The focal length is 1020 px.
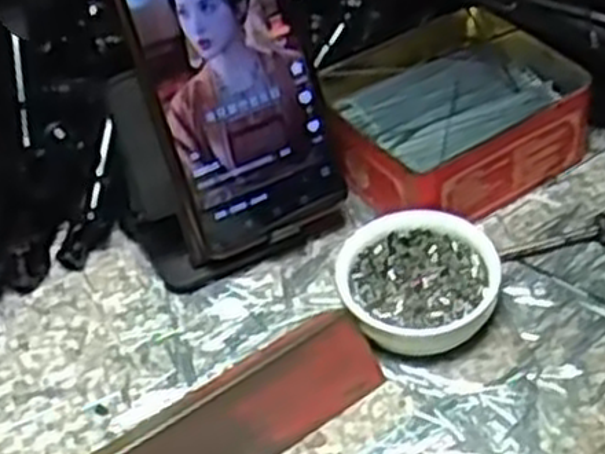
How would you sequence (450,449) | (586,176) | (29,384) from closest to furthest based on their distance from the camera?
(450,449) < (29,384) < (586,176)

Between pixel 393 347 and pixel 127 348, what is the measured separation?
12.2 centimetres

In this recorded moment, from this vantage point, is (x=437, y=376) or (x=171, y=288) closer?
(x=437, y=376)

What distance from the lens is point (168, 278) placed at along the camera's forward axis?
1.630 ft

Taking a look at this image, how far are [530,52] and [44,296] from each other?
0.931 feet

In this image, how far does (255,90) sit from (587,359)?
0.19 m

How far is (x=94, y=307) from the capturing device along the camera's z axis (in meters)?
0.49

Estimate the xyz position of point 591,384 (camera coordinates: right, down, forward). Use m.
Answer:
(0.125, 0.068, 0.430)

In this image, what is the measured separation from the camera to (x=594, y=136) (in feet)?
1.78

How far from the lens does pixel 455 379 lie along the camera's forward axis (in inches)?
17.29

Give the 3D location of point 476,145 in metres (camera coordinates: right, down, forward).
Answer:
(0.084, -0.040, 0.488)

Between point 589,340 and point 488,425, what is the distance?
0.07m

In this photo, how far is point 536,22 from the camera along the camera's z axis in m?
0.53

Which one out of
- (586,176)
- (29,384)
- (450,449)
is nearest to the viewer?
(450,449)

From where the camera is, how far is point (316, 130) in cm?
48.2

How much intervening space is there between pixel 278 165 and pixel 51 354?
134 millimetres

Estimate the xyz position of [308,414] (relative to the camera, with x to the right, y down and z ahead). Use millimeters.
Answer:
(3, 78, 424)

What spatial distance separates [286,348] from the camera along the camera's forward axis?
428 mm

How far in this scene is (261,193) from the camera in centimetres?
48.1

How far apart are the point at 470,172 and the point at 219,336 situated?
143mm

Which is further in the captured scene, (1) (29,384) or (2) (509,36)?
(2) (509,36)

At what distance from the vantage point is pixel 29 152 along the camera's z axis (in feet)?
1.65

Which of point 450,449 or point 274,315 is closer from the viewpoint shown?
point 450,449
